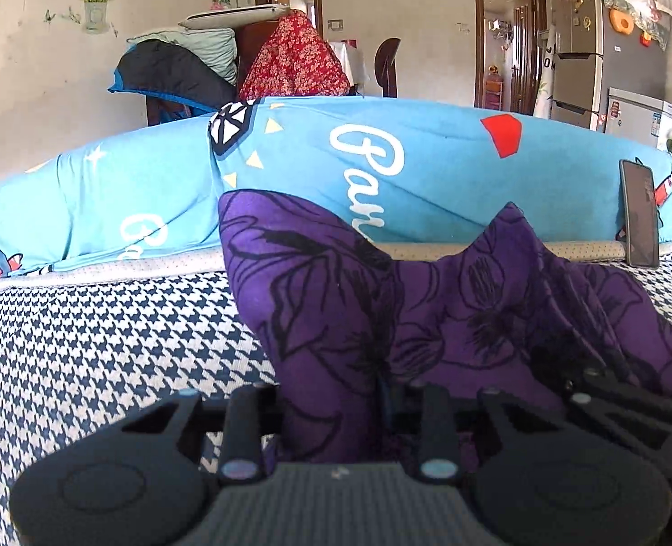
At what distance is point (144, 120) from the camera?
1362 millimetres

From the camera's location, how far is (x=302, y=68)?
109.7 centimetres

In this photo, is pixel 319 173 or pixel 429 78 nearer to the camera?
pixel 319 173

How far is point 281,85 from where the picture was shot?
1138 millimetres

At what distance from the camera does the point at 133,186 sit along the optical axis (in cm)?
37.2

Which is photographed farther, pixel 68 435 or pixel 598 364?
pixel 68 435

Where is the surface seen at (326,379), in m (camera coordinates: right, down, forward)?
(-0.003, 0.034, 0.104)

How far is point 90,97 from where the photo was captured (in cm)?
104.8

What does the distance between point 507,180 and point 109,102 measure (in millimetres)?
1634

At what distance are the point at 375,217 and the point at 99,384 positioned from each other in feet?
1.133

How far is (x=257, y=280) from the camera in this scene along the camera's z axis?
0.425 feet

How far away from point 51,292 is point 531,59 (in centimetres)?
455.1

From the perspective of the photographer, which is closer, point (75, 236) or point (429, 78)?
point (75, 236)

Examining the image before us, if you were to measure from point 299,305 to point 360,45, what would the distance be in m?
4.026

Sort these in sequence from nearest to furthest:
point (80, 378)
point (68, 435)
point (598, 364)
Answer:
point (598, 364), point (68, 435), point (80, 378)

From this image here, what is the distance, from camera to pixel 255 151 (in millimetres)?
364

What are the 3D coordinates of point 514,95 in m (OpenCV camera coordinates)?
(2.409, -2.455, 3.652)

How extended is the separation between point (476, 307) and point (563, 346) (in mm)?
68

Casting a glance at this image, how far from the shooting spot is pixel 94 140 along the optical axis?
1135mm

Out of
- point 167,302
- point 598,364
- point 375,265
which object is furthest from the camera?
point 167,302

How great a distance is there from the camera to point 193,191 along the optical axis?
1.230ft

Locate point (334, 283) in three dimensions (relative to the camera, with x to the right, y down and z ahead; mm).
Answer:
(-1, 4, 136)

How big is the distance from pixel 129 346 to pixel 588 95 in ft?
7.381
